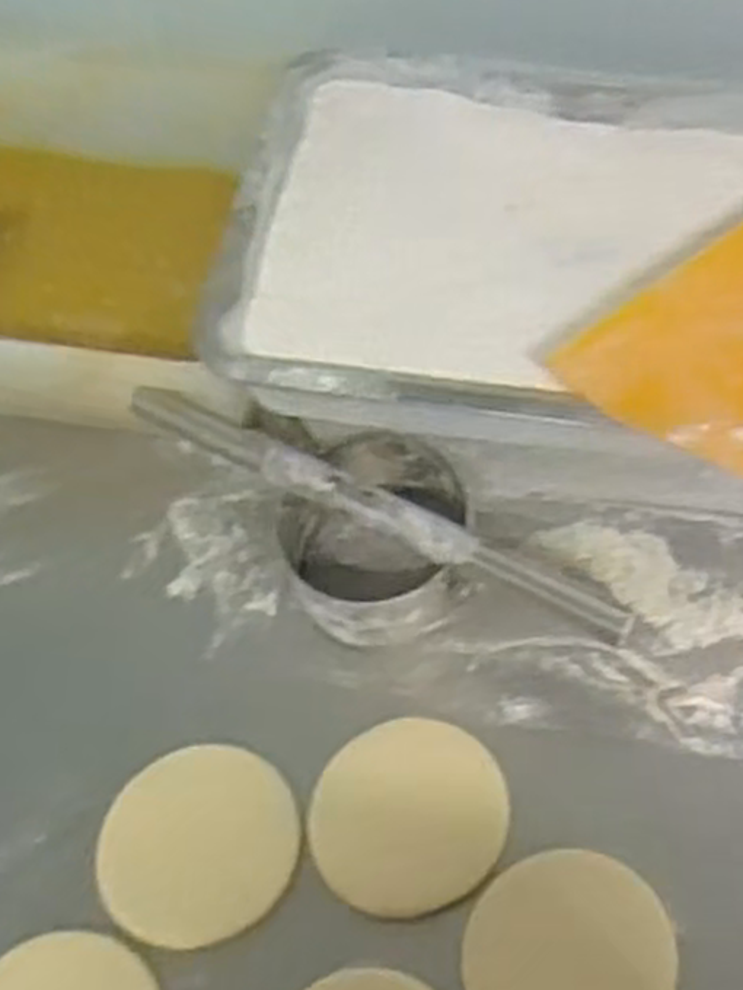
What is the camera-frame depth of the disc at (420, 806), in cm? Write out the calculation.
Edge pixels: (306, 817), (510, 817)
Real size across the line of sight ≈ 10.7 cm
Apparent size = 510 - 306 = 204 px
Focal length ≈ 1170 px
Depth = focal length · real size / apparent size = 1170 · 10.7 / 204 = 61.4 cm
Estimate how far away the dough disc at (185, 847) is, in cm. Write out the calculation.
Edge pixels: (95, 847), (301, 847)
Real size across the line of sight ≈ 10.6 cm
Apparent size = 301 - 95 = 206 px
Depth = focal length · real size / apparent size = 1170 · 10.6 / 206 = 60.2 cm
